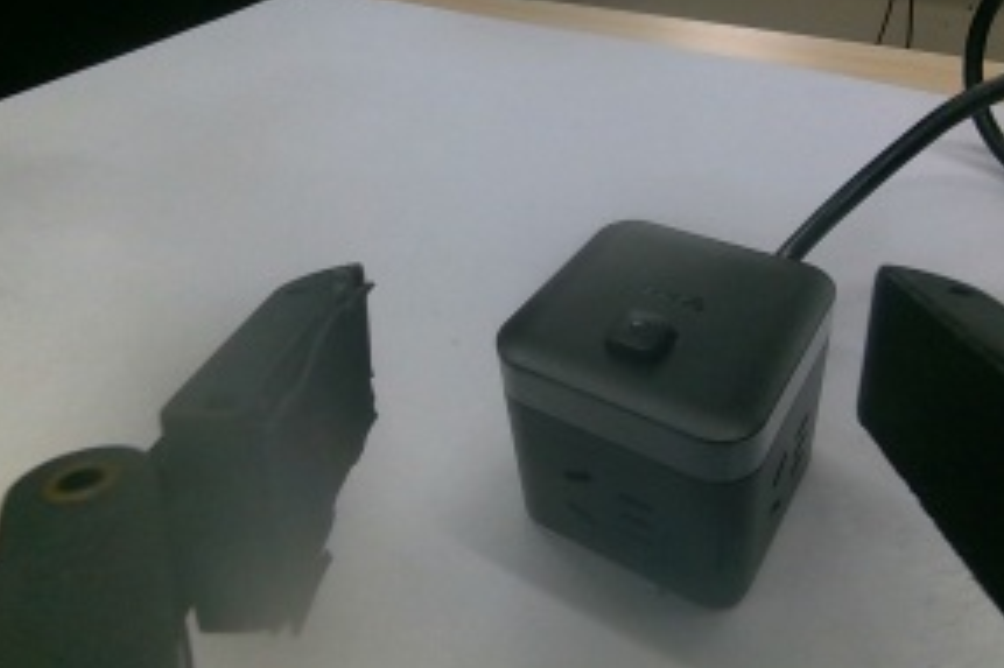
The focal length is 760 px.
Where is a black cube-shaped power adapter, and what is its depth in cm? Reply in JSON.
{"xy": [666, 344], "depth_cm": 15.3}
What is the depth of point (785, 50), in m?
0.461
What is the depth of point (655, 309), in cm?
16.4
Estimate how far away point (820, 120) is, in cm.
34.6
